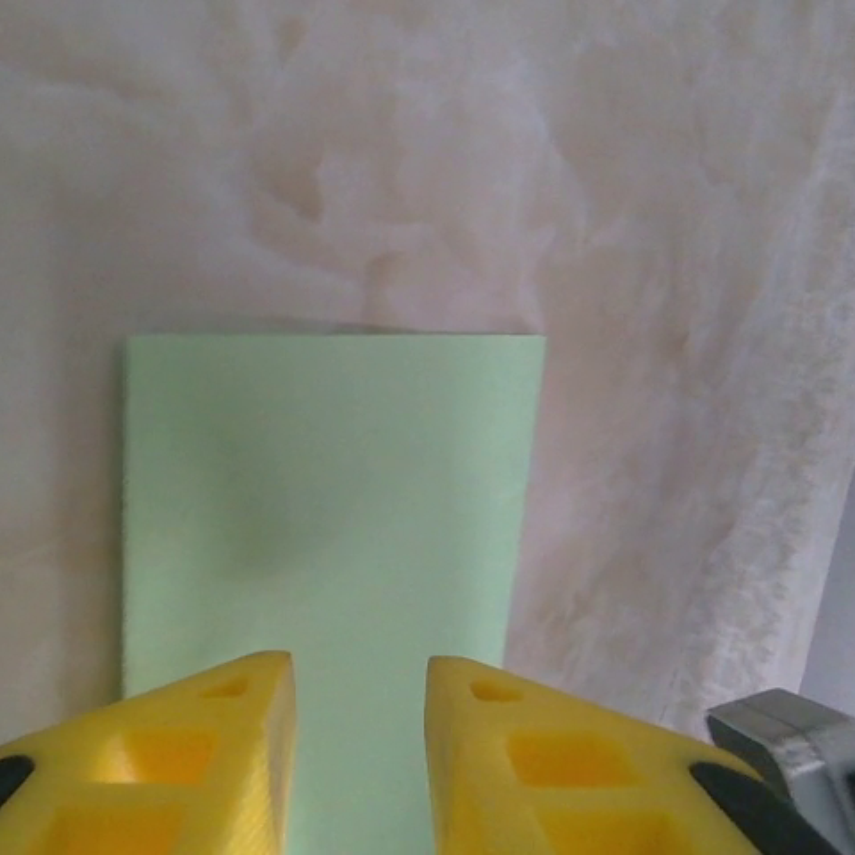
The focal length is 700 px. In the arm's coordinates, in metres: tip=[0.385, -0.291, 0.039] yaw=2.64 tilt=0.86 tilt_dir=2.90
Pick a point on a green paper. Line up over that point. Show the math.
Green paper: pixel (325, 485)
Where the gripper would land: (257, 632)
Offset right in the picture ≈ 0.014 m
Offset up in the picture ≈ 0.020 m
Picture right, in the arm's axes = (cos(yaw), sin(yaw)) = (cos(2.64), sin(2.64)) = (-0.877, 0.481)
Picture up, in the arm's axes = (-sin(yaw), cos(yaw)) = (-0.481, -0.877)
Move = offset right · picture right + offset up · picture up = 0.014 · (-0.877, 0.481) + 0.020 · (-0.481, -0.877) = (-0.022, -0.011) m
Target = tip + move = (0.385, -0.291) + (-0.022, -0.011) = (0.363, -0.302) m
Length of the move = √((-0.022)² + (-0.011)²) = 0.025 m
Lined up before moving (within 0.02 m)? 0.025 ≥ 0.02, so no
